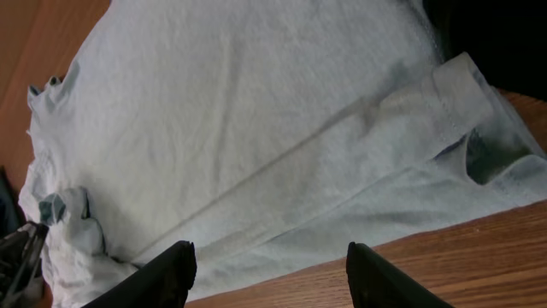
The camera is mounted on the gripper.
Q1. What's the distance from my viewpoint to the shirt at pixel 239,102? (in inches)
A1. 9in

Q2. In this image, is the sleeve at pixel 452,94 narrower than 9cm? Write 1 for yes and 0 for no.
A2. 1

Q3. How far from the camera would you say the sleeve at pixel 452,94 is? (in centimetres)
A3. 12cm

